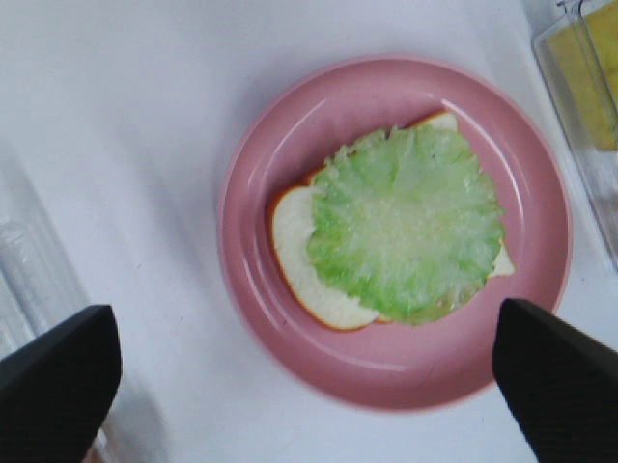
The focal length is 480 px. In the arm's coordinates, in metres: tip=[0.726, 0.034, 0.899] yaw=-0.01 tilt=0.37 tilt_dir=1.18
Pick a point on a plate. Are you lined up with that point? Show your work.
Plate: at (393, 366)
Spot straight below the gripper: (261, 258)
Error right in the image: about 0.082 m
Error up in the image: about -0.066 m
Image right, in the arm's axes = (cos(yaw), sin(yaw)) = (cos(-0.01), sin(-0.01)) = (1.000, -0.010)
Image up, in the arm's axes = (-sin(yaw), cos(yaw)) = (0.010, 1.000)
Move = error right * image right + error up * image up = 0.082 * (1.000, -0.010) + (-0.066) * (0.010, 1.000) = (0.081, -0.067) m
Target = tip + move = (0.726, 0.034) + (0.081, -0.067) = (0.807, -0.033) m
Length of the move = sqrt(0.081^2 + (-0.067)^2) = 0.105 m
Lined up (within 0.02 m)? 0.105 >= 0.02, so no
